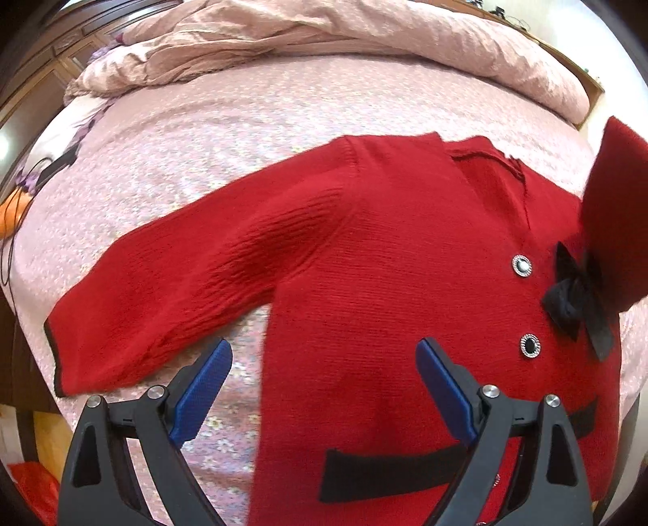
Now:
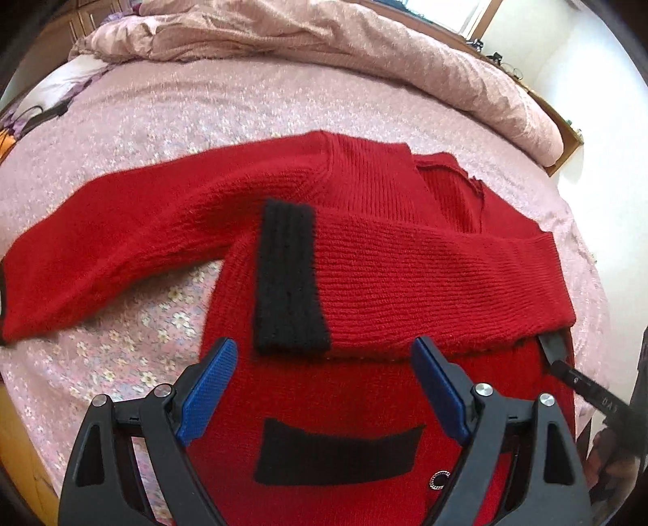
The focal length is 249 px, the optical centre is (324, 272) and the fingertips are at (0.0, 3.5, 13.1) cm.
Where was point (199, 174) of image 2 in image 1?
[225, 214]
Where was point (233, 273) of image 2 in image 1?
[281, 318]
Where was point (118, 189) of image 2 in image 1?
[146, 242]
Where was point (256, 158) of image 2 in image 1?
[282, 182]
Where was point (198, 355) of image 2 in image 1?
[259, 399]
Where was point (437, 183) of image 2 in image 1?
[475, 174]
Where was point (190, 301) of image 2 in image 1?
[243, 350]
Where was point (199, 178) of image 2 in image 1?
[227, 218]
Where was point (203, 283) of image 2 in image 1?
[253, 331]
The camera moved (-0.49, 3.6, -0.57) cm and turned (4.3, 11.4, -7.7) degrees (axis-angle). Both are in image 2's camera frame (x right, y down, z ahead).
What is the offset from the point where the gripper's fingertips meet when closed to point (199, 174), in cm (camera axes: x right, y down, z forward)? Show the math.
In image 1: (225, 214)
Lens distortion: too large to triangulate
Depth: about 18.3 cm
Right of the camera: about -10.7 cm
Down from the camera: about -8.4 cm
Offset = (right, down, depth) - fingertips = (-10.7, -8.4, 18.3) - (0.0, 3.5, 13.1) = (-10.7, -11.9, 5.2) cm
Would the fingertips close on that exact spot? no
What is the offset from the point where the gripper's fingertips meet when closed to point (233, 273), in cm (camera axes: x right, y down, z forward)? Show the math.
In image 1: (281, 318)
Lens distortion: small
With the camera's turn undone = (281, 318) rotated by (-4.3, -11.4, 7.7) degrees = (219, 331)
Disparity in y = 331 - 273 = 58 px
Pixels from centre = 331 - 272 = 59 px
Depth = (focal length * move down - pixels from centre * move ahead) / disparity = (249 * 3.6 - 59 * (-0.57)) / 58 = (896.4 - (-33.63)) / 58 = 930.03 / 58 = 16.0 cm
Right of the camera: about -6.1 cm
Down from the camera: about 0.1 cm
Offset = (right, down, depth) - fingertips = (-6.1, 0.1, 16.0) - (0.0, 3.5, 13.1) = (-6.1, -3.4, 2.9) cm
Would the fingertips close on that exact spot? no
